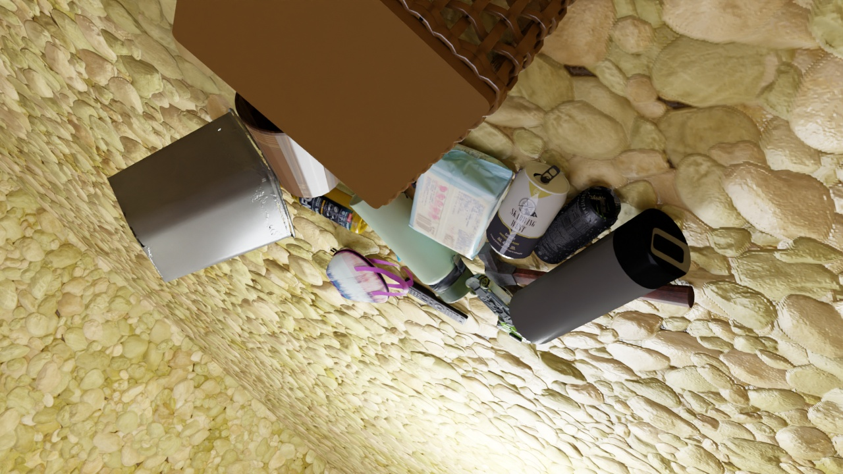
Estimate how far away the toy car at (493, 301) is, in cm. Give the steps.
Edges: (467, 279), (512, 325)
Actual size parallel to the image plane ≈ 9.8 cm
Size in the image = √((512 − 467)² + (325 − 279)²) = 64 px
Focal length ≈ 600 px
Depth = focal length × actual size ÷ size in the image = 600 × 9.8 ÷ 64 = 91.9 cm
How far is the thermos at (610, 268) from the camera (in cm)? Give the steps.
Edges: (511, 319), (683, 234)
Actual size parallel to the image plane ≈ 23.9 cm
Size in the image = √((683 − 511)² + (319 − 234)²) = 192 px
Depth = focal length × actual size ÷ size in the image = 600 × 23.9 ÷ 192 = 74.7 cm
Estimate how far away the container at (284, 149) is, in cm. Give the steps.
Edges: (235, 101), (335, 187)
Actual size parallel to the image plane ≈ 18.6 cm
Size in the image = √((335 − 235)² + (187 − 101)²) = 132 px
Depth = focal length × actual size ÷ size in the image = 600 × 18.6 ÷ 132 = 84.5 cm
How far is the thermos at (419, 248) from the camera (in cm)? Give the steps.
Edges: (356, 196), (454, 301)
Actual size parallel to the image plane ≈ 22.4 cm
Size in the image = √((454 − 356)² + (301 − 196)²) = 144 px
Depth = focal length × actual size ÷ size in the image = 600 × 22.4 ÷ 144 = 93.3 cm
